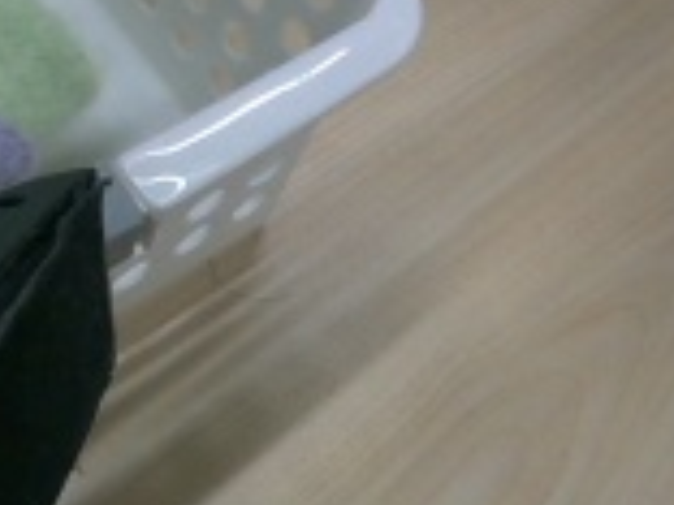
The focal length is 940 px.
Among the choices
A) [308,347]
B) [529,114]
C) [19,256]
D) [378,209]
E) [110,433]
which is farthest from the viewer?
[529,114]

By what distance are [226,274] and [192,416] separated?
0.034 meters

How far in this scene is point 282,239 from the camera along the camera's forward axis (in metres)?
0.227

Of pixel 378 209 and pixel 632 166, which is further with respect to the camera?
pixel 632 166

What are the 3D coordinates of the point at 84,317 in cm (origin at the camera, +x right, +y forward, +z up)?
(-2.3, 9.0, -0.6)

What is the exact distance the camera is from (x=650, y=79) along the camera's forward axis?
289 mm

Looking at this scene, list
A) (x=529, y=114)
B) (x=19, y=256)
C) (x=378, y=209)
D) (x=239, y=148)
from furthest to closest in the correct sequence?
1. (x=529, y=114)
2. (x=378, y=209)
3. (x=239, y=148)
4. (x=19, y=256)

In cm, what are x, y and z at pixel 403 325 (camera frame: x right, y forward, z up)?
(1.6, 22.5, -1.7)

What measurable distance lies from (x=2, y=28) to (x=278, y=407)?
9.9cm

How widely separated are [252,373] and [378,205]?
56 millimetres

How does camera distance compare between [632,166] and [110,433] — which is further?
[632,166]

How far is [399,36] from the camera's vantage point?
15.4cm

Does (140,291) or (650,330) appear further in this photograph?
(650,330)

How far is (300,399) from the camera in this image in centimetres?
21.0

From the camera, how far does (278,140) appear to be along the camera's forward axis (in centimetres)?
14.0

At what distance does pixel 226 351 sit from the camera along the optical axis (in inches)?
8.27

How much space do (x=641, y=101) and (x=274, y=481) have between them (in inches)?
6.48

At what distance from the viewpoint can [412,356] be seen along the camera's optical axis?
0.222 meters

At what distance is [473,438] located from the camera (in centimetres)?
21.6

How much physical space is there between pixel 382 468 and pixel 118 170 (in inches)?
4.14

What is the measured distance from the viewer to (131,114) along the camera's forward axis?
0.230 metres

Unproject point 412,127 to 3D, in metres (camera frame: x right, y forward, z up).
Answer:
(0.021, 0.254, 0.035)

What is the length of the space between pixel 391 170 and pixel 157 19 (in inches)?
2.77
